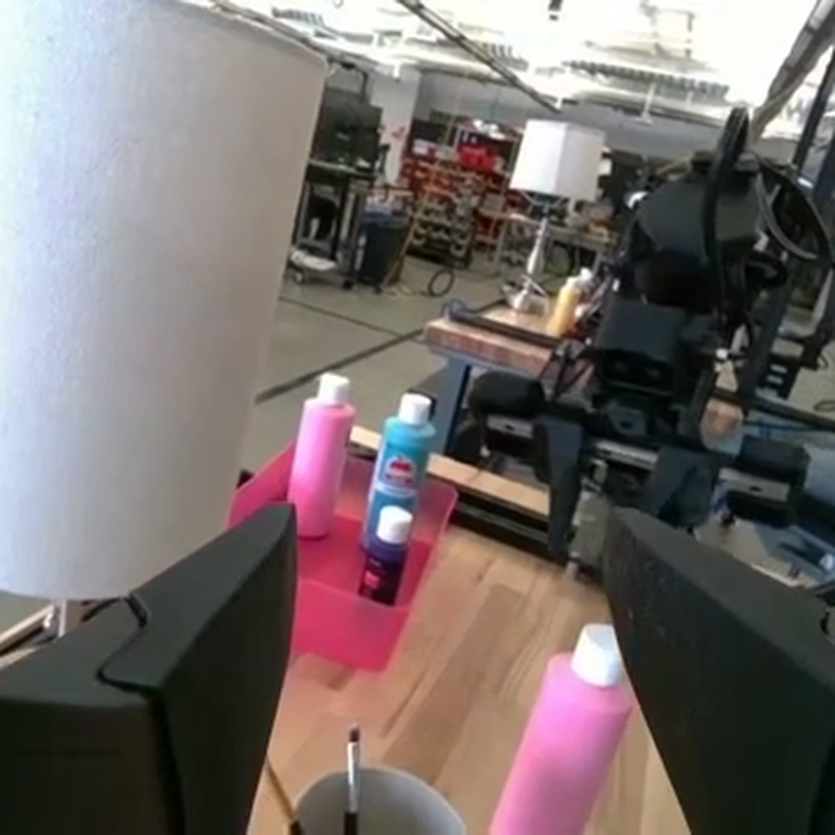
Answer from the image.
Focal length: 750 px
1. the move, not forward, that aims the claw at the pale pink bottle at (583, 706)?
right 9 centimetres, down 22 centimetres
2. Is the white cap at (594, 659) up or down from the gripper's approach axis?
down
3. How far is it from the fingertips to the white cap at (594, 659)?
32 centimetres
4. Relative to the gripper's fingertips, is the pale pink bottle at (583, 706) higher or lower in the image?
lower
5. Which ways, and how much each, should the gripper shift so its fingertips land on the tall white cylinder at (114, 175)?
left 11 centimetres, up 5 centimetres, forward 19 centimetres
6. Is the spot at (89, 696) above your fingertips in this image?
no
